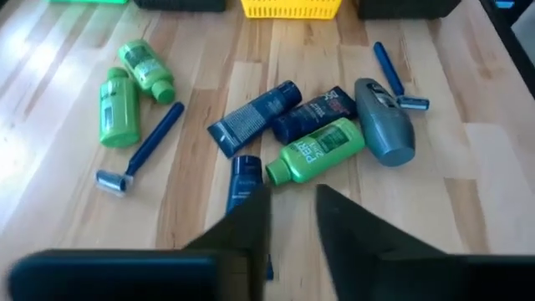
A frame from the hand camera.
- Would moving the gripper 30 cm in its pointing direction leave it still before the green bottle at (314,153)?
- no
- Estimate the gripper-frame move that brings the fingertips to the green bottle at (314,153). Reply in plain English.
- Using the gripper's own axes, the move from the fingertips to the green bottle at (314,153) is 3.2 cm to the right, 3.3 cm down and 14.6 cm forward.
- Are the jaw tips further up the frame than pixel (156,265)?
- Yes.
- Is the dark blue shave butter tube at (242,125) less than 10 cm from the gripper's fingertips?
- no
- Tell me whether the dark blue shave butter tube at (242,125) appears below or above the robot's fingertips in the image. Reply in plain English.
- The dark blue shave butter tube at (242,125) appears above the robot's fingertips in the image.
